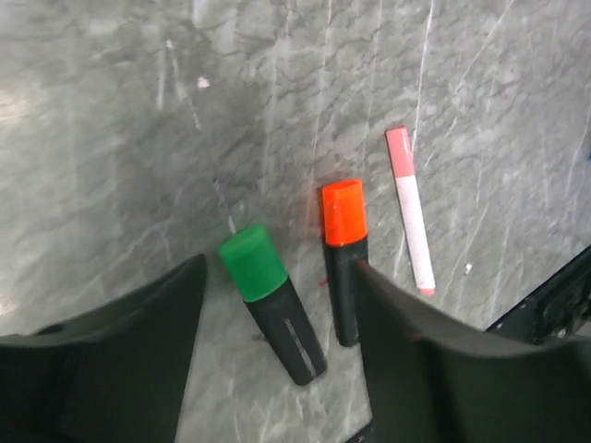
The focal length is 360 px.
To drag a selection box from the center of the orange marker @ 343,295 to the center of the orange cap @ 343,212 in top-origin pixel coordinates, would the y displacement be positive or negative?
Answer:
Negative.
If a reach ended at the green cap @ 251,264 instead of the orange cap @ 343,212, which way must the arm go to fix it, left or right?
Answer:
Right.
